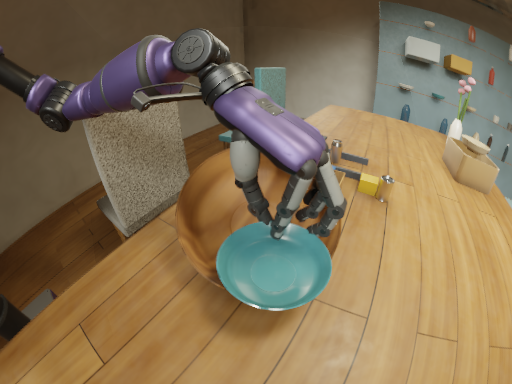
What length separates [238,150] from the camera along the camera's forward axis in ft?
0.95

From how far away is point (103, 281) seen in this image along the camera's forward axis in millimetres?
350

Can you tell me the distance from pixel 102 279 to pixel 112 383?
0.770ft

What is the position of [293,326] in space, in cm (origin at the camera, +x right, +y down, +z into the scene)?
(6.2, 22.2, 29.7)

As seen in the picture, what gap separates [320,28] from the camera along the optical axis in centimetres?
281.6

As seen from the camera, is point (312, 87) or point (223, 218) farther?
point (312, 87)

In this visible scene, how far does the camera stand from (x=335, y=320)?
0.976ft

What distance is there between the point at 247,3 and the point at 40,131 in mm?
4253

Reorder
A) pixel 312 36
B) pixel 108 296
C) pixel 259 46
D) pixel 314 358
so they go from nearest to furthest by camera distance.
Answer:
pixel 314 358, pixel 108 296, pixel 312 36, pixel 259 46

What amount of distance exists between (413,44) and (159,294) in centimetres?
287.9

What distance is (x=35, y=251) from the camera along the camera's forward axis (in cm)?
117.6

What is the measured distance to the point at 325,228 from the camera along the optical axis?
33.3 centimetres

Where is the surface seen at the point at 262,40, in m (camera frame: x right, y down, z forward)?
(0.130, -3.032, 3.470)

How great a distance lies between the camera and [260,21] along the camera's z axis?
3245mm

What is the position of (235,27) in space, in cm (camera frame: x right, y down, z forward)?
(-40.9, -328.0, 330.4)

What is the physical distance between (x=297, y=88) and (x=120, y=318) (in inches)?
165.43

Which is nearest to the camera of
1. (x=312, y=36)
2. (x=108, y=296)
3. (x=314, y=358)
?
(x=314, y=358)

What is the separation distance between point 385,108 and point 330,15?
1996 millimetres

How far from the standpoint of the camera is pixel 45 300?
24.30 inches

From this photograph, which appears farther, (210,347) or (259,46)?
(259,46)

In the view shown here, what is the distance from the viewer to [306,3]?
2.64m

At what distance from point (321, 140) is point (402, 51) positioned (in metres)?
2.87

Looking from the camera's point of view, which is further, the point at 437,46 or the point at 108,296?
the point at 437,46
